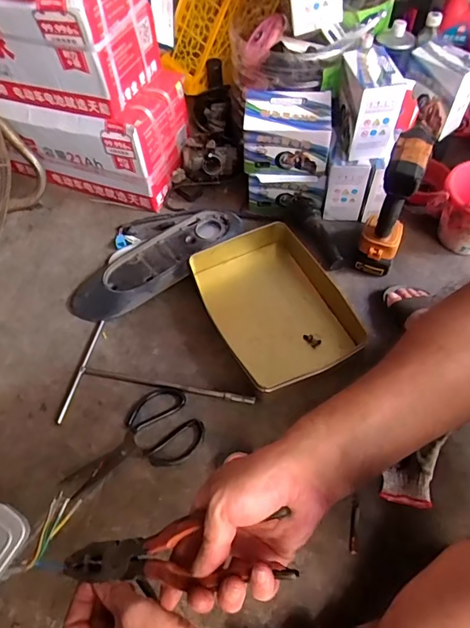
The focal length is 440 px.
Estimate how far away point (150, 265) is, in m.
0.837
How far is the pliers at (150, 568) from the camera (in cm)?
33.5
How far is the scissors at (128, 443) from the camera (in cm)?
67.1
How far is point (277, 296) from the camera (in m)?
0.752
